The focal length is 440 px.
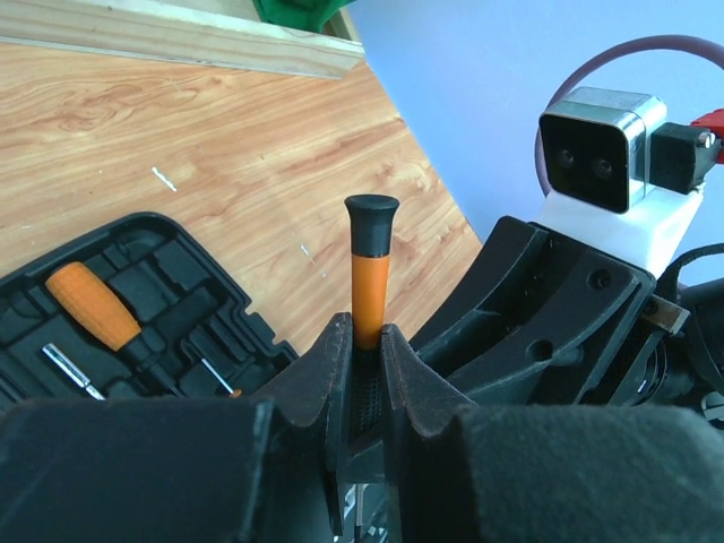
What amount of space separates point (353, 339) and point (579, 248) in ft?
0.333

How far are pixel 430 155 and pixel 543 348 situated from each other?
58.5 cm

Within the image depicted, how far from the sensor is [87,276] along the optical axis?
0.285 meters

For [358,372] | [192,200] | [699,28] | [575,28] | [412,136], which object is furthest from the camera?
[412,136]

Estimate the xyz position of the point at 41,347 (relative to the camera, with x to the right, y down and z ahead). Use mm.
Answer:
(-199, 44, 265)

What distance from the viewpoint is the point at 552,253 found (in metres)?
0.184

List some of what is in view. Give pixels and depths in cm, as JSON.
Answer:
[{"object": "slim screwdriver", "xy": [371, 283], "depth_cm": 13.3}]

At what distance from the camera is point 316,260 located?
1.487 ft

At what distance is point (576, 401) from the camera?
0.159 metres

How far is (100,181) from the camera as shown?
1.110 ft

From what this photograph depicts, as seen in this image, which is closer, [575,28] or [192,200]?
[192,200]

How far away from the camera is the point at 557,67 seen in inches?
22.00

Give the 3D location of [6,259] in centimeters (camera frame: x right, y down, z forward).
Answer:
(-23.7, -1.0, 28.4)

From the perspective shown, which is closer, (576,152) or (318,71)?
(576,152)

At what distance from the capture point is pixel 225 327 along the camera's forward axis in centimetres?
34.2

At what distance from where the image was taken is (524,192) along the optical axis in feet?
2.159

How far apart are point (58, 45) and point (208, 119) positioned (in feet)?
0.407

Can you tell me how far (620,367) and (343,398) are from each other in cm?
12.6
